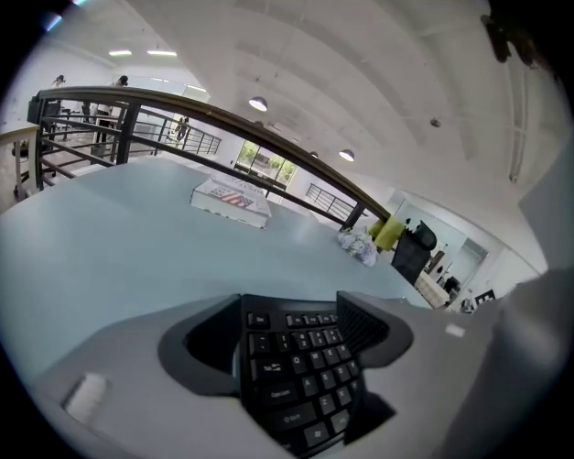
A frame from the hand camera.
**Question:** Check whether point (367, 273) lies at a greater depth than point (345, 143).
a) No
b) Yes
**Answer:** a) No

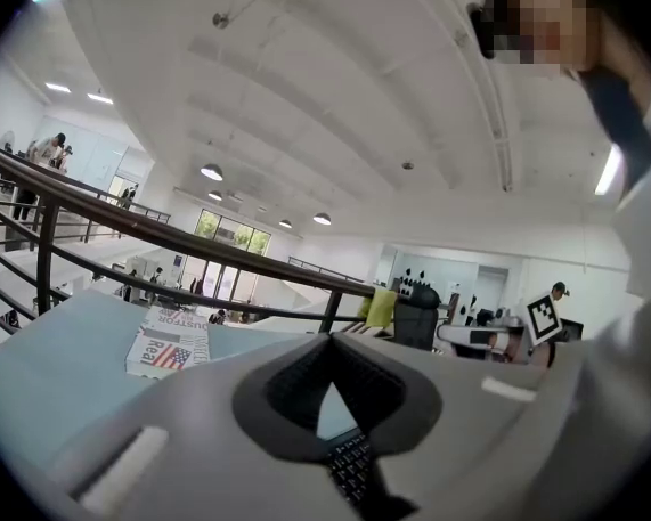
**Question:** Check whether point (319, 242) lies at a greater depth than point (281, 167).
a) No
b) Yes
**Answer:** b) Yes

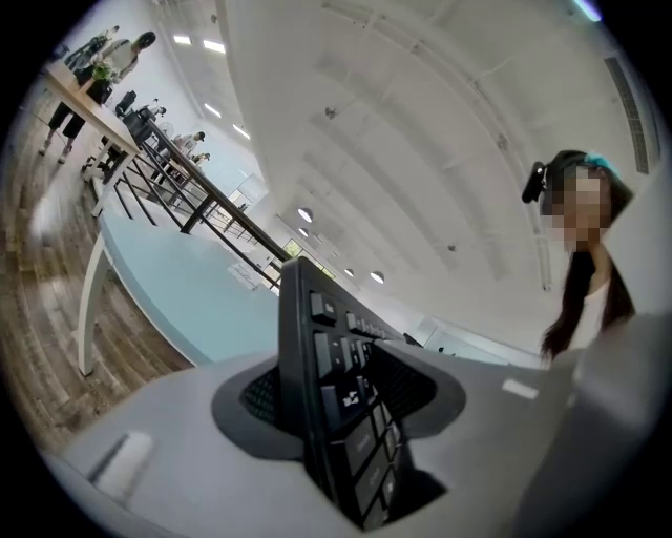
**Question:** Check whether point (322, 241) lies at a greater depth than point (420, 130).
a) Yes
b) No
**Answer:** a) Yes

